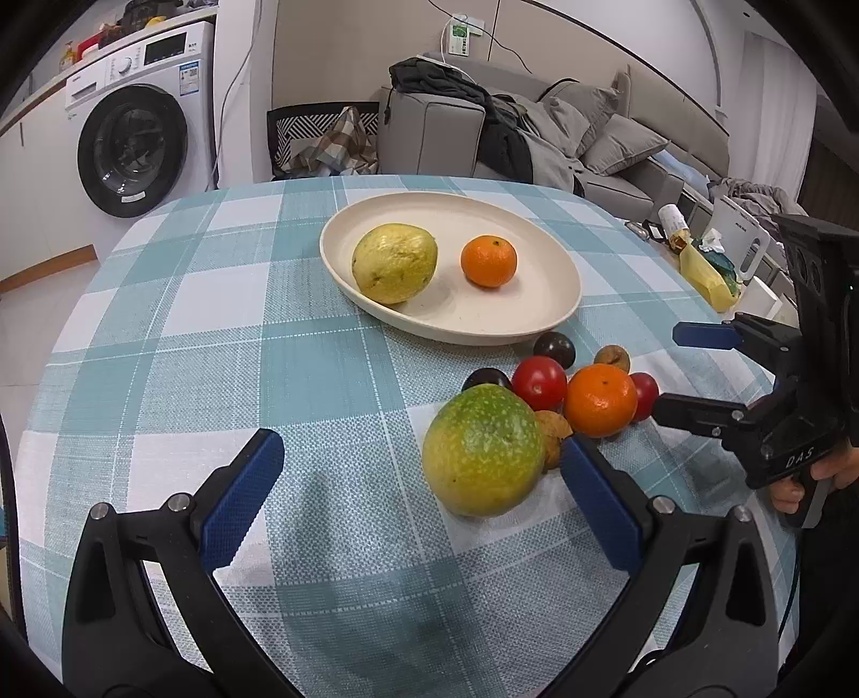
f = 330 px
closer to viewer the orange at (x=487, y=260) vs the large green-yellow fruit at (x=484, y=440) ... The large green-yellow fruit.
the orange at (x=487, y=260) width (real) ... 0.040 m.
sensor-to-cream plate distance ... 0.215 m.
